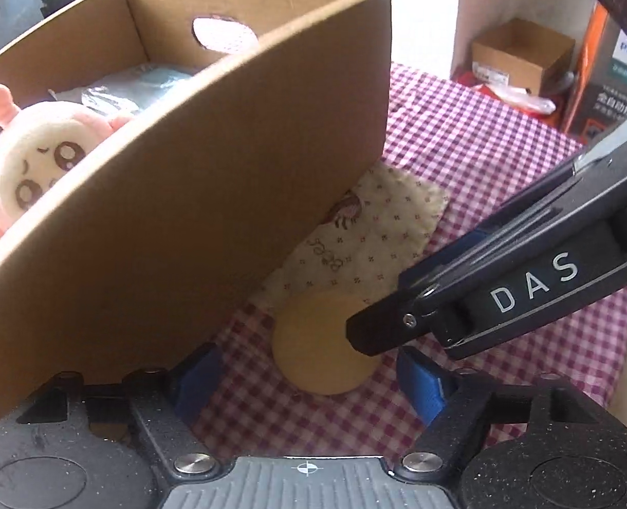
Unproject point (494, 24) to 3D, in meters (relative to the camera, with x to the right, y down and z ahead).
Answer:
(0.515, -0.655, 0.867)

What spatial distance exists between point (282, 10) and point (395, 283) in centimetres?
17.7

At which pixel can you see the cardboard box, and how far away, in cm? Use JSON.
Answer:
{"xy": [185, 231], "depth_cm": 12.5}

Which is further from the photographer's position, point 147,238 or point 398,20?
point 398,20

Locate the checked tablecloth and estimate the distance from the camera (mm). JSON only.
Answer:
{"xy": [488, 149], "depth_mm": 238}

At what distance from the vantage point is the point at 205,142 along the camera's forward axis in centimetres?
11.3

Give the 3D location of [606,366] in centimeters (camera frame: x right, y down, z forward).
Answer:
(14.8, 5.5, 14.7)

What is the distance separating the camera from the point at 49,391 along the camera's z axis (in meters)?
0.077

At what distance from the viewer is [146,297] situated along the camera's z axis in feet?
0.406

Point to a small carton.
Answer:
[521,54]

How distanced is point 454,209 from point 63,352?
0.660 ft

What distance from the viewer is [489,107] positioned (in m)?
0.267

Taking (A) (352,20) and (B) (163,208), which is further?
(A) (352,20)

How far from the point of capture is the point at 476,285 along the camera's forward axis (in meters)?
0.094

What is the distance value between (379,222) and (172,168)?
12.7 cm

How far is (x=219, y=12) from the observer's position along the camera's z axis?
237 mm

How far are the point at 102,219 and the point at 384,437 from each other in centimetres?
13.2

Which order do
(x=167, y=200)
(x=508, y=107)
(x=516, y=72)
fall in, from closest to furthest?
1. (x=167, y=200)
2. (x=508, y=107)
3. (x=516, y=72)

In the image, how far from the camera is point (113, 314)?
0.113 meters

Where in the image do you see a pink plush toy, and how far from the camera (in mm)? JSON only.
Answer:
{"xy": [31, 159], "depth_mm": 160}

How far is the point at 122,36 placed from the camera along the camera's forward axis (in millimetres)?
291
